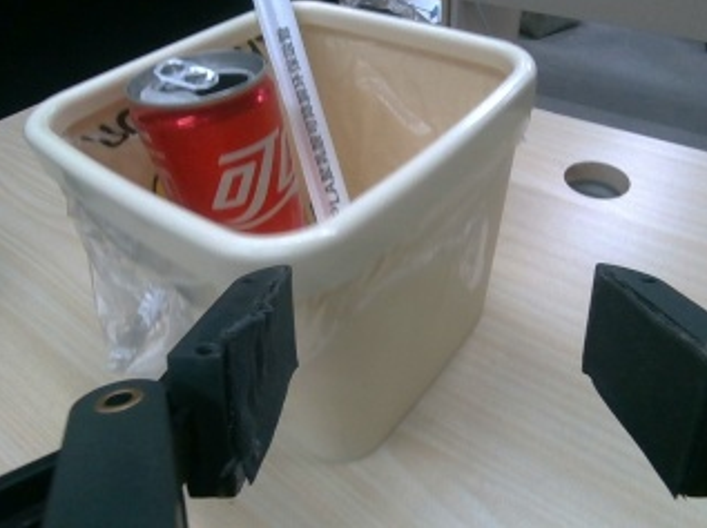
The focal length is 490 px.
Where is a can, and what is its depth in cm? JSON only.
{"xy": [204, 99], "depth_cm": 17.5}
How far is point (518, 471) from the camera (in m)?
0.229
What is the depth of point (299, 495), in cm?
22.6
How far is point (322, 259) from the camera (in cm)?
12.6
